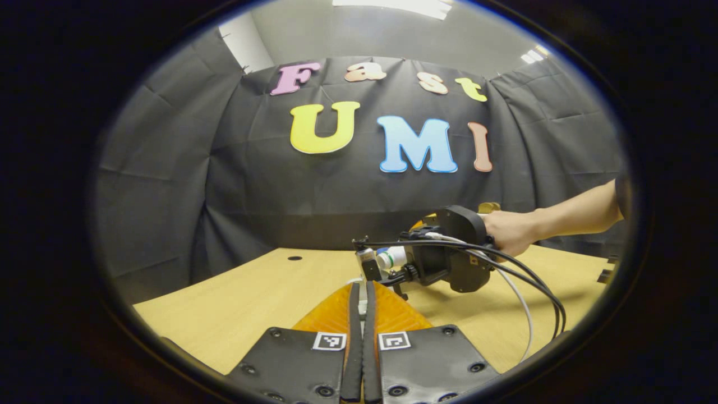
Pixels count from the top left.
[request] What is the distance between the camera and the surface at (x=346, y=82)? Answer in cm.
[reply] 76.9 centimeters
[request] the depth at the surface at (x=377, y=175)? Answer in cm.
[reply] 74.8 centimeters
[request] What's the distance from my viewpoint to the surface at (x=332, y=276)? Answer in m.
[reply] 0.477 meters
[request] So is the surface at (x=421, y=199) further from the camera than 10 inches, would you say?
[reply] yes
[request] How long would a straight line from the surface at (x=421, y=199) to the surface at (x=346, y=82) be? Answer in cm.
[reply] 80.7 centimeters
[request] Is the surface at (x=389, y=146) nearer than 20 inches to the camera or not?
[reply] no
